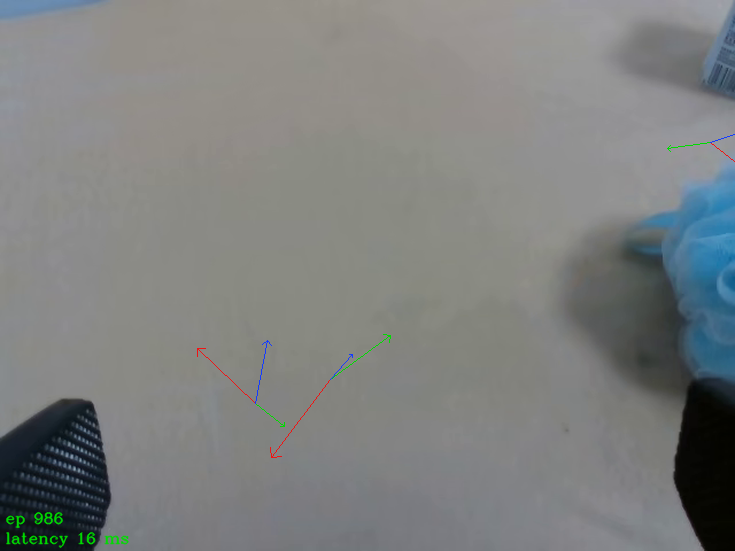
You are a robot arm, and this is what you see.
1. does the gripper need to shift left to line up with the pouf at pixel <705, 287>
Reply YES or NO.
NO
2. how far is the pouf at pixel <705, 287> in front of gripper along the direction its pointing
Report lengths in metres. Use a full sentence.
The approach depth from the fingertips to the pouf at pixel <705, 287> is about 0.225 meters.
